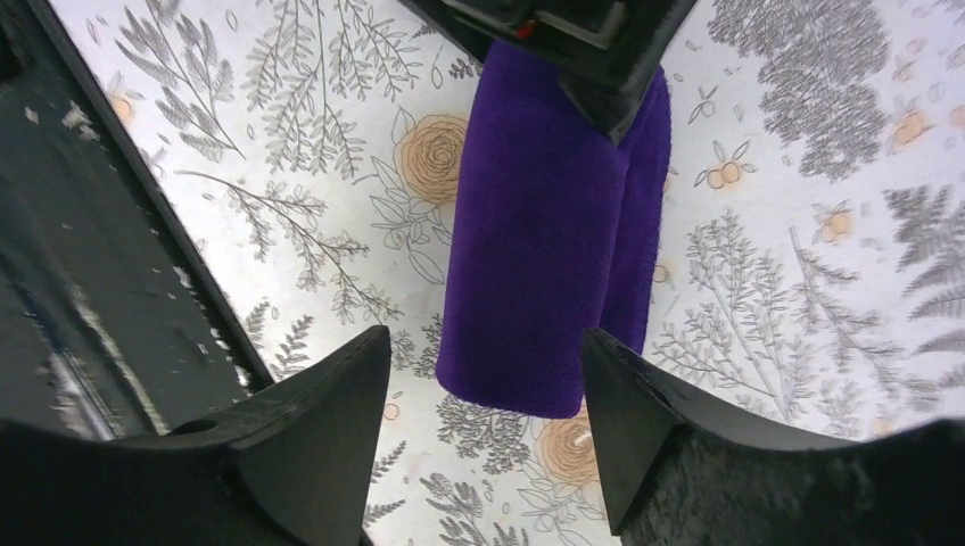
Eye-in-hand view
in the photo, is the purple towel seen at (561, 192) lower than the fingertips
No
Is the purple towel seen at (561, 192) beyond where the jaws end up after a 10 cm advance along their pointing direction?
No
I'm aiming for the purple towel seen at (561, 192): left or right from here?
Right
